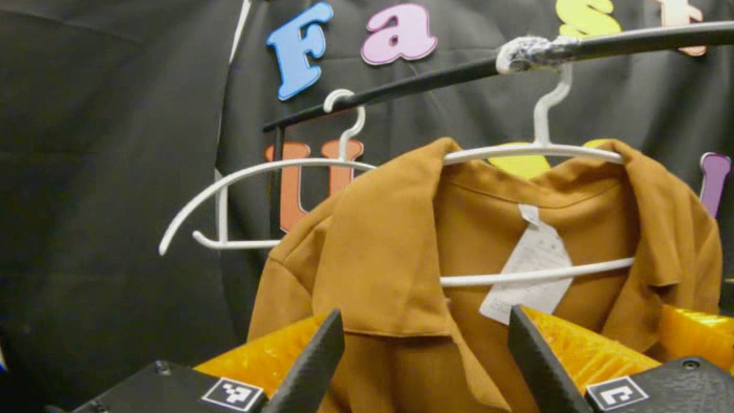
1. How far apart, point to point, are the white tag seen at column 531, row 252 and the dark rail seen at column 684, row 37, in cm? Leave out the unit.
18.4
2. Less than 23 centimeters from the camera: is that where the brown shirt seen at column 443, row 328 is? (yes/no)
Yes.
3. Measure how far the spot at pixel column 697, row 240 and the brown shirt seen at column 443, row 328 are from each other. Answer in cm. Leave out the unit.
19.8
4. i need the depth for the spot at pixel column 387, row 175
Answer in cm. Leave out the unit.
19.2
